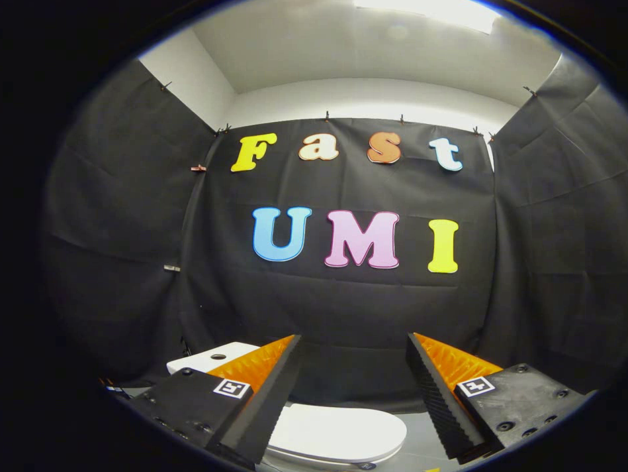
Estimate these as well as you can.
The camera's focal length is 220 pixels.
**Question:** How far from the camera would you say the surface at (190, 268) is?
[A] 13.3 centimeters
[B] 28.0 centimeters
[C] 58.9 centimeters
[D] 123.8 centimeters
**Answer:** [D] 123.8 centimeters

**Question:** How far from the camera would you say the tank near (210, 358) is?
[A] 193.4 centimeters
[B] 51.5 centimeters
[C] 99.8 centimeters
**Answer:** [B] 51.5 centimeters

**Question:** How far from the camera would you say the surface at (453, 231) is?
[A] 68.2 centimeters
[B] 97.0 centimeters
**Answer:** [B] 97.0 centimeters

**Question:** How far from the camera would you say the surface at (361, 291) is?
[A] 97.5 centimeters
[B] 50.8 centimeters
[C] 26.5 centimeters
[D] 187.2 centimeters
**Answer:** [A] 97.5 centimeters

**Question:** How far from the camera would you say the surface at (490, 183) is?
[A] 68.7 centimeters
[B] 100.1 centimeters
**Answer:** [B] 100.1 centimeters

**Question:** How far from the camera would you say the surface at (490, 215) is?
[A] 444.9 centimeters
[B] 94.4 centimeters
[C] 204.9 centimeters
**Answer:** [B] 94.4 centimeters

